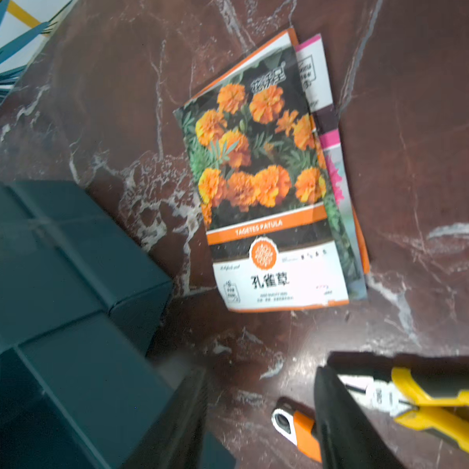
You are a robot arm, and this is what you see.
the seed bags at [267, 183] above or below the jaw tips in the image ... above
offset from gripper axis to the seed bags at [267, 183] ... 0.005m right and 0.028m up
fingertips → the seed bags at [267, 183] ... 0.137m
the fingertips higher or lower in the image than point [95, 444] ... higher
